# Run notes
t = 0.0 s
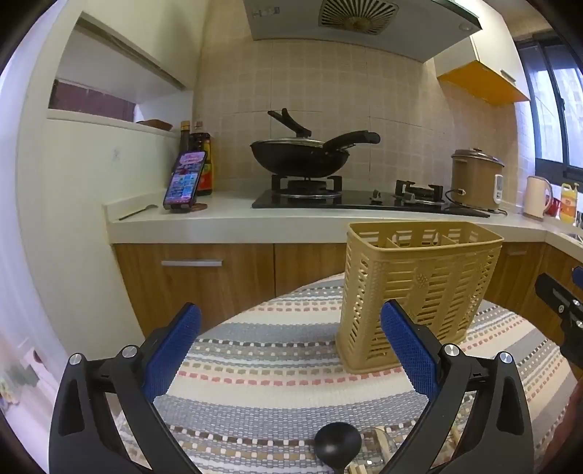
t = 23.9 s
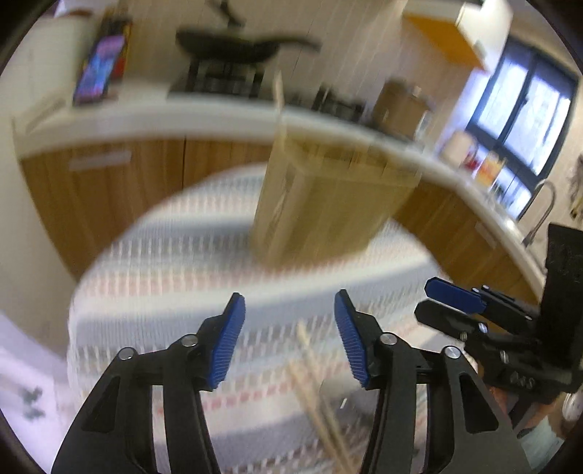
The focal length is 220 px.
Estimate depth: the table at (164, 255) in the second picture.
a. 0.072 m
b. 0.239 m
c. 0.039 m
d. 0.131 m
b.

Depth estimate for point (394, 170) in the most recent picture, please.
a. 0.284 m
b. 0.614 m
a.

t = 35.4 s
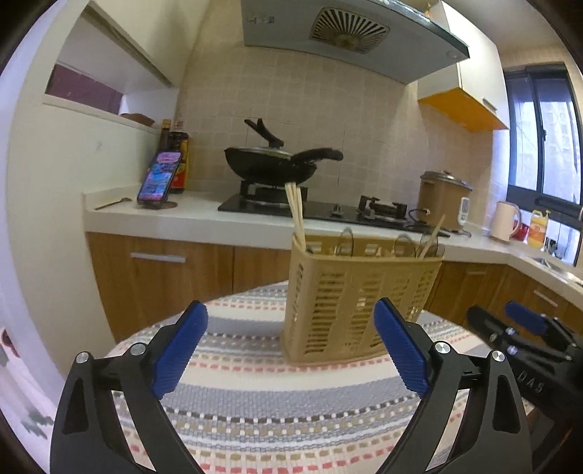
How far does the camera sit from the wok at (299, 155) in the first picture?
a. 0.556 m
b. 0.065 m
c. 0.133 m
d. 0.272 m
a.

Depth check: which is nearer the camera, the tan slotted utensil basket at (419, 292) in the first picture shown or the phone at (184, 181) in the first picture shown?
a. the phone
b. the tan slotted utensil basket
b.

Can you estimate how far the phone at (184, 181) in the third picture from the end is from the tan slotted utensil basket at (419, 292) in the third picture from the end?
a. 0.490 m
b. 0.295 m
a.

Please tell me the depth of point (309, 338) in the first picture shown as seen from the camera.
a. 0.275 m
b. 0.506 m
a.

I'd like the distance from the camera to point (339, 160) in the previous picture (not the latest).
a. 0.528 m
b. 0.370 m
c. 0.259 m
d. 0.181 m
c.

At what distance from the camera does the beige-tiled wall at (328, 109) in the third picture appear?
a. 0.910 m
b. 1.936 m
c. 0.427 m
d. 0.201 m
a.

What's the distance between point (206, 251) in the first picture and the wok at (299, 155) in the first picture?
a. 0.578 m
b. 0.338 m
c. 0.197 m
b.

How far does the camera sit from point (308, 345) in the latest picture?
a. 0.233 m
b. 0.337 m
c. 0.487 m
a.

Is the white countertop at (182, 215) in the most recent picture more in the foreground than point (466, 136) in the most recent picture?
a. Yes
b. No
a.

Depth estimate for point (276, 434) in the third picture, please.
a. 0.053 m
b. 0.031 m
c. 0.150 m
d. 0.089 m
c.

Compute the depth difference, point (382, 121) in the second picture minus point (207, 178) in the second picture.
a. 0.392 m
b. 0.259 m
a.

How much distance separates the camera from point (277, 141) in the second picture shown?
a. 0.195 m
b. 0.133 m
a.

